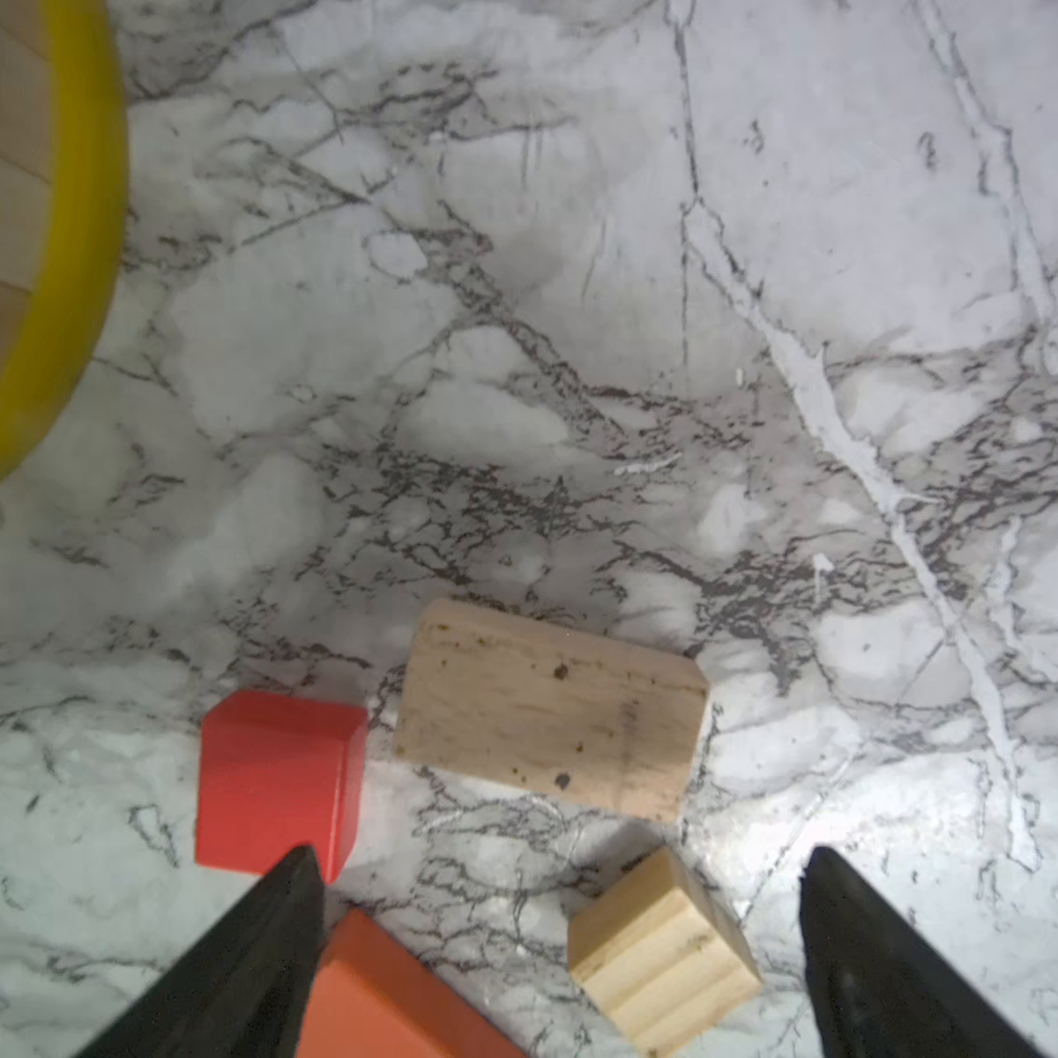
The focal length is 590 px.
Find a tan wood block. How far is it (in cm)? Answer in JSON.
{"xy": [554, 711], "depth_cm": 11.8}
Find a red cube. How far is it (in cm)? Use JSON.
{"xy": [283, 747], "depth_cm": 11.9}
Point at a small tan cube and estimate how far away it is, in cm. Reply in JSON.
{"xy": [659, 957], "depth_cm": 12.7}
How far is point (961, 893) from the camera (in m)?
0.138
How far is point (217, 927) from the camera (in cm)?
7.7
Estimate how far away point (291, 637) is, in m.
0.131
